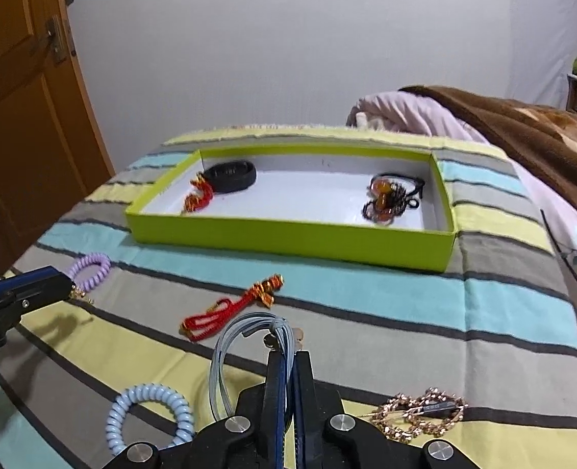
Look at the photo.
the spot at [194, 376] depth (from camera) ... 6in
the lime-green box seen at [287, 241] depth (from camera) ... 9in
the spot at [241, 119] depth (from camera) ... 52in
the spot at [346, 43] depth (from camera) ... 46in
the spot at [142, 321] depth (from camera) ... 8in
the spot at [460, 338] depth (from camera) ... 6in
